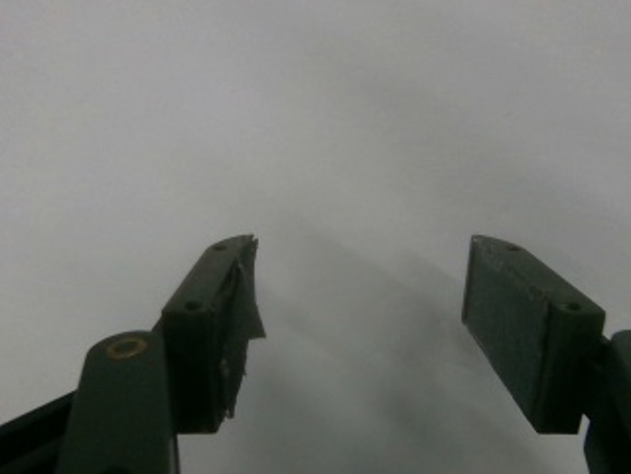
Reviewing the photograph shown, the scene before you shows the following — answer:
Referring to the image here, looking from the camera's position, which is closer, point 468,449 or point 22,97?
point 468,449

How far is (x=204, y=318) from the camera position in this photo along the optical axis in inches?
2.69

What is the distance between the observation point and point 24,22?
0.145m

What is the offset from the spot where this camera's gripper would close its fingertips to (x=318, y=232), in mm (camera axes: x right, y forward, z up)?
(-9, 18, 8)

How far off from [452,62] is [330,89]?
0.131 ft

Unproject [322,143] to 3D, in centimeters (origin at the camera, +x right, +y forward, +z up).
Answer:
(0.2, 13.4, 2.9)

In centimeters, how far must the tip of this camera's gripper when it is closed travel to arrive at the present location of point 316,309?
2.3

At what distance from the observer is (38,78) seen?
0.466 ft

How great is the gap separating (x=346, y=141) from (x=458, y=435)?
92 mm

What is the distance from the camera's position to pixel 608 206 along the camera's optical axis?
127mm

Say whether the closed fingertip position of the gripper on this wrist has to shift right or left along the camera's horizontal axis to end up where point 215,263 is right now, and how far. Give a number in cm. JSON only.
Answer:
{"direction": "left", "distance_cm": 3.0}

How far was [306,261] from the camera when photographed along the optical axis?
0.129m

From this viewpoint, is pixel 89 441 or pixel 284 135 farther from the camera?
pixel 284 135

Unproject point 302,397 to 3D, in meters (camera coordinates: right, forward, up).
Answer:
(-0.004, 0.124, -0.046)

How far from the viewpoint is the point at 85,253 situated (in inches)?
5.24

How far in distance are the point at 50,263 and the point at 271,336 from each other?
0.073 meters

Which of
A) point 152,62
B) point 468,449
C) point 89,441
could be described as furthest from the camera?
point 152,62

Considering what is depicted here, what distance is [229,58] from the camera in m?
0.140

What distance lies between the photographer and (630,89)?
131mm

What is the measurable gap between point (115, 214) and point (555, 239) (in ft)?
0.440

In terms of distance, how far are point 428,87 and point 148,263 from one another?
4.05 inches

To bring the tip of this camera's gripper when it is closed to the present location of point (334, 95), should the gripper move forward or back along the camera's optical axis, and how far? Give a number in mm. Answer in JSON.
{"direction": "forward", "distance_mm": 24}

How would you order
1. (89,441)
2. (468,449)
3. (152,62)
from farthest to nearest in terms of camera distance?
(152,62)
(468,449)
(89,441)

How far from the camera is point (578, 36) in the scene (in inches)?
5.31

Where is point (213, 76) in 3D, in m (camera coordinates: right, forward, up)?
(-0.033, 0.139, 0.052)

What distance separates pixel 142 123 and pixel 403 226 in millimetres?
89

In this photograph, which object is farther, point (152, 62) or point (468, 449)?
point (152, 62)
